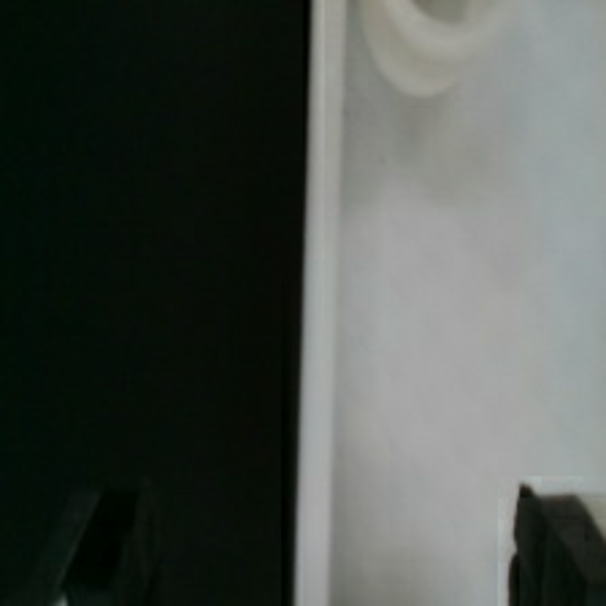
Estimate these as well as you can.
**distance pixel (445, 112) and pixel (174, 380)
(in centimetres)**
about 8.1 centimeters

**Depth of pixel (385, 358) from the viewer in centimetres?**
about 11.1 centimeters

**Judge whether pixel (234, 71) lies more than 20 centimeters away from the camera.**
no

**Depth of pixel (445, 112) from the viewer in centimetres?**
about 10.6 centimeters

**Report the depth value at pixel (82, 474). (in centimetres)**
about 12.0 centimeters

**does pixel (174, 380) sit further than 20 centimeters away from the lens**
no

